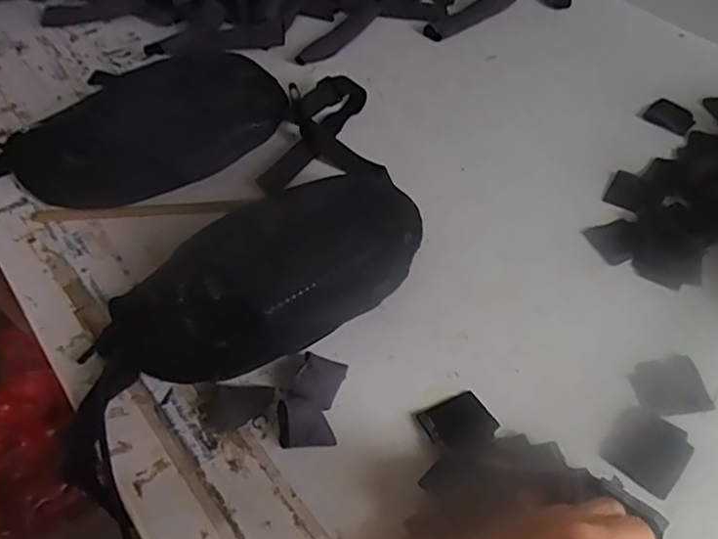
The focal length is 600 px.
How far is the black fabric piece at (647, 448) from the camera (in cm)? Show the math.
Opposite edges: (613, 426), (683, 472)
Real size ≈ 6.1 cm
Apparent size = √((683 − 613)² + (472 − 426)²) = 84 px
Distance = focal length × real size / apparent size = 600 × 6.1 / 84 = 43.6 cm
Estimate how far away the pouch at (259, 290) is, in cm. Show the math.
Opposite edges: (104, 357), (414, 202)
Real size ≈ 29.4 cm
Apparent size = √((414 − 104)² + (357 − 202)²) = 347 px
Distance = focal length × real size / apparent size = 600 × 29.4 / 347 = 50.8 cm
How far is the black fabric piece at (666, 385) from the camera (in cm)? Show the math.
Opposite edges: (627, 375), (714, 408)
Real size ≈ 7.3 cm
Apparent size = √((714 − 627)² + (408 − 375)²) = 93 px
Distance = focal length × real size / apparent size = 600 × 7.3 / 93 = 47.1 cm
